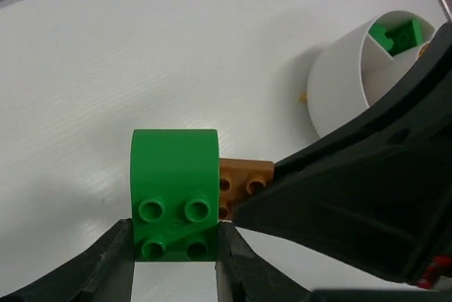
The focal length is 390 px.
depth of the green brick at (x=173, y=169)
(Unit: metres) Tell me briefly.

Somewhere near 0.132 metres.

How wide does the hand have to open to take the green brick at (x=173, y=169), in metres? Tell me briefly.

Just about 0.030 metres.

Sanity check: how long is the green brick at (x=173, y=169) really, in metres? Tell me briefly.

Around 0.047 metres long.

